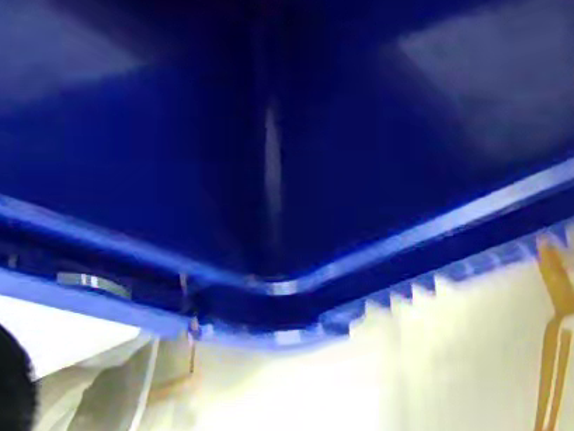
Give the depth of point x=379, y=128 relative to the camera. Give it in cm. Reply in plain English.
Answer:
The distance between the lens and point x=379, y=128 is 25.0 centimetres.
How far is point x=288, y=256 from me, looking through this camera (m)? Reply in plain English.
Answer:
The range from the camera to point x=288, y=256 is 0.261 metres.
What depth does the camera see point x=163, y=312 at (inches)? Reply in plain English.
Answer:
Point x=163, y=312 sits 9.6 inches from the camera.
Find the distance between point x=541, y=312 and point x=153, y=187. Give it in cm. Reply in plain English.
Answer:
Measured in 3D, the distance from point x=541, y=312 to point x=153, y=187 is 51.0 centimetres.
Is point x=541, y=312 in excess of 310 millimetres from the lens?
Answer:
Yep
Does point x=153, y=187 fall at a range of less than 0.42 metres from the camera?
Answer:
Yep
